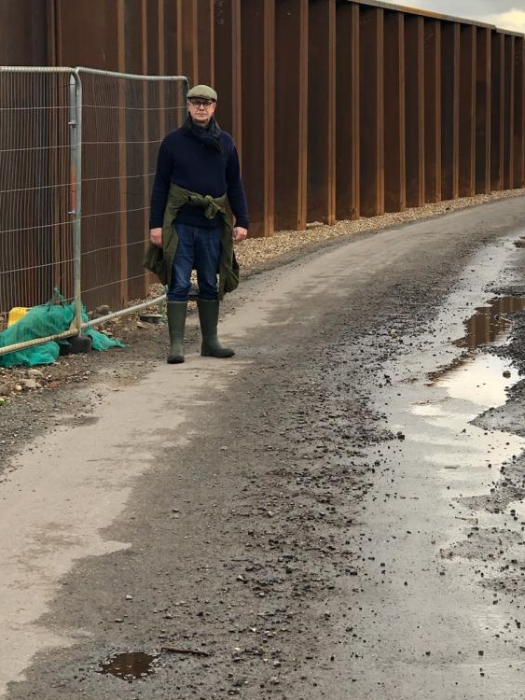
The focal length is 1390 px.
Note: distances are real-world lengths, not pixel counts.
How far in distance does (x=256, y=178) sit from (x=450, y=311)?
8357mm

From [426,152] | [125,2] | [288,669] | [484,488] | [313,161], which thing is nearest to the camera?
[288,669]

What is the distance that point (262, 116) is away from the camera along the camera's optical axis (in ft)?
63.0

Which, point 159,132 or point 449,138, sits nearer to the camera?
point 159,132

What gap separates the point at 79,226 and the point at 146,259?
0.50 metres

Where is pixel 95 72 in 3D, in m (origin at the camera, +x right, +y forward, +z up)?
(-1.17, 9.68, 1.94)

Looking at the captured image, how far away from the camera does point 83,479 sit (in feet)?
20.3

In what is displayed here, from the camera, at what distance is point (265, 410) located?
7502mm

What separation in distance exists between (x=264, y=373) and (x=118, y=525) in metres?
3.17

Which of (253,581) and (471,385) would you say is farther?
(471,385)

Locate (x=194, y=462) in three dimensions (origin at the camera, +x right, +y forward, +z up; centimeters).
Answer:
(-31, 643, -52)

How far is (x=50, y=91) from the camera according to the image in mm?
10900

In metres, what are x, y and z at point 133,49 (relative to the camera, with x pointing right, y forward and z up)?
(-1.14, 12.29, 2.67)

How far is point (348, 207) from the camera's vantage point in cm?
2284

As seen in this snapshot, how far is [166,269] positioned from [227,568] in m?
4.53

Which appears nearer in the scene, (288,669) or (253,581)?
(288,669)

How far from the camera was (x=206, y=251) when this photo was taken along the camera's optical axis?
9.33 meters

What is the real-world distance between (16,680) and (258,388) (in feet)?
13.9

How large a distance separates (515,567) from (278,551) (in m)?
0.86

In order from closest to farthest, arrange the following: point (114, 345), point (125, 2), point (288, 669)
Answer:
point (288, 669) < point (114, 345) < point (125, 2)

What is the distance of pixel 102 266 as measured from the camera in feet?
35.9

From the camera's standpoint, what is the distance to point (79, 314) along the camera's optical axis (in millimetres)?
9399

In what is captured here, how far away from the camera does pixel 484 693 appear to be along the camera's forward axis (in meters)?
3.85
